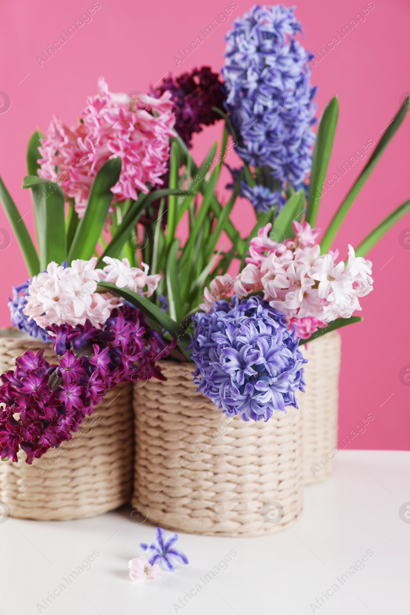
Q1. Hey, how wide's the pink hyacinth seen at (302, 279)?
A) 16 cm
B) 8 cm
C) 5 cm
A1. B

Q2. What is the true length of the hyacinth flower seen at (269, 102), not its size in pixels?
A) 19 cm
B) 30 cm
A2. A

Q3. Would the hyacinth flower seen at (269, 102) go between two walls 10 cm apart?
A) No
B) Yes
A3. B

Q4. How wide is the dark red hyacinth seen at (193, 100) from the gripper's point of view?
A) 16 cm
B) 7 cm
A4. B

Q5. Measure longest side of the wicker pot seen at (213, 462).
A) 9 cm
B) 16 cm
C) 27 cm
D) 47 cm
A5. B

